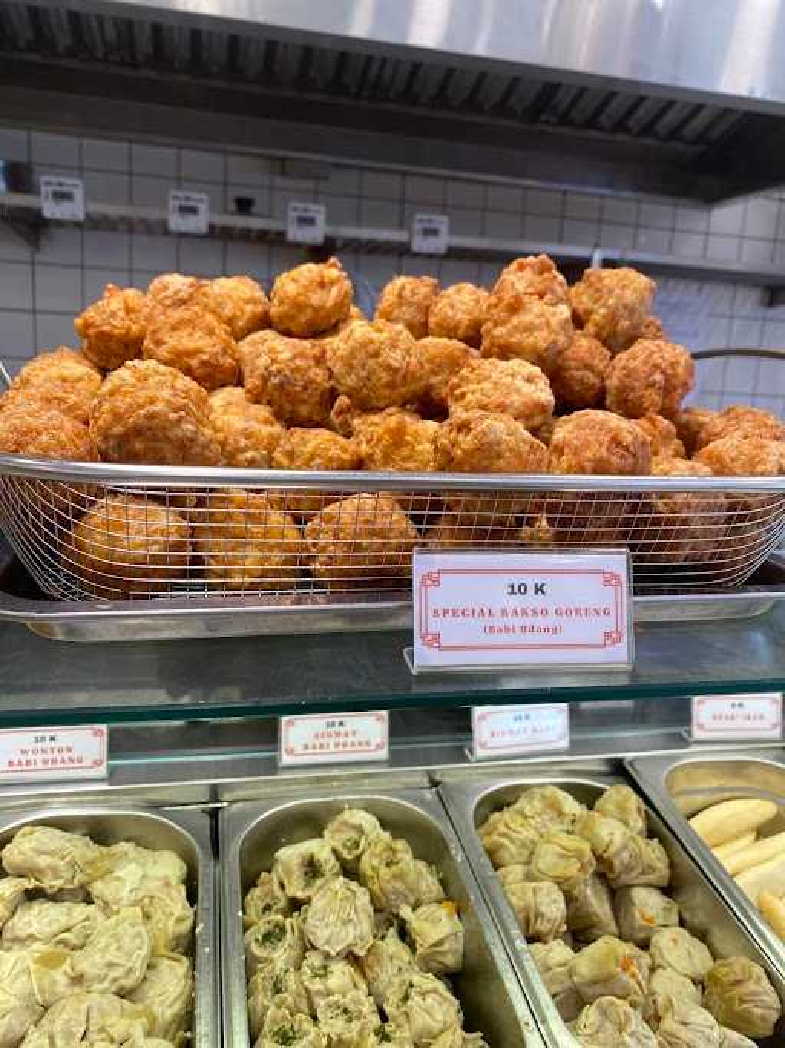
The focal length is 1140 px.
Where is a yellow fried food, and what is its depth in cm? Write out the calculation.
Position in the image: (154, 418)
Opposite edges: (95, 398), (216, 442)
Span in pixels = √((216 - 95)² + (442 - 398)²) = 129 px
Actual span ≈ 5.9 cm
Distance from the camera = focal length · actual span / span in pixels = 1140 · 5.9 / 129 = 52.1 cm
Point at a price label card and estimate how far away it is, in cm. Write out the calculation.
Position in the image: (522, 609)
Opposite edges: (414, 609), (629, 609)
Span in pixels = 629 - 414 = 215 px
Actual span ≈ 9.3 cm
Distance from the camera = focal length · actual span / span in pixels = 1140 · 9.3 / 215 = 49.3 cm
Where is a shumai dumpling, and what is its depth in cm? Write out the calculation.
Position in the image: (436, 936)
Opposite edges: (426, 904), (446, 973)
Span in pixels = √((446 - 426)² + (973 - 904)²) = 72 px
Actual span ≈ 3.7 cm
Distance from the camera = focal length · actual span / span in pixels = 1140 · 3.7 / 72 = 58.6 cm
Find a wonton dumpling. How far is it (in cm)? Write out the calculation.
Position in the image: (341, 919)
Opposite edges: (339, 956), (341, 876)
Span in pixels = √((341 - 339)² + (956 - 876)²) = 80 px
Actual span ≈ 4.1 cm
Distance from the camera = focal length · actual span / span in pixels = 1140 · 4.1 / 80 = 58.4 cm
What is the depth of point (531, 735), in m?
0.665
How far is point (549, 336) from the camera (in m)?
0.632
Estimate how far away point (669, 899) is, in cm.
65.6
